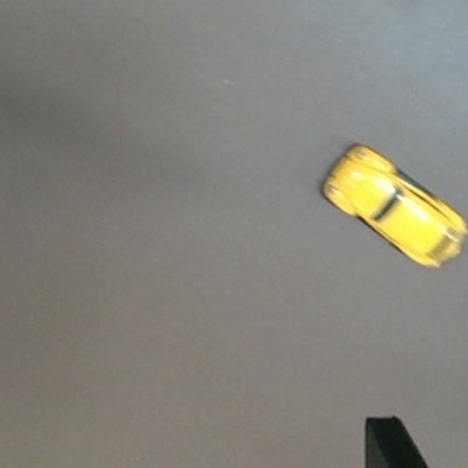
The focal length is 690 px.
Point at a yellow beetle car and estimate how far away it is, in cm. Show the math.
Position in the image: (397, 208)
Endpoints: (336, 165), (460, 253)
Apparent size = sqrt((460 - 336)**2 + (253 - 165)**2) = 152 px
Physical size ~ 11.3 cm
Depth = focal length * physical size / apparent size = 690 * 11.3 / 152 = 51.3 cm
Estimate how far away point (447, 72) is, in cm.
48.8
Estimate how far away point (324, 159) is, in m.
0.505
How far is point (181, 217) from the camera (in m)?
0.518
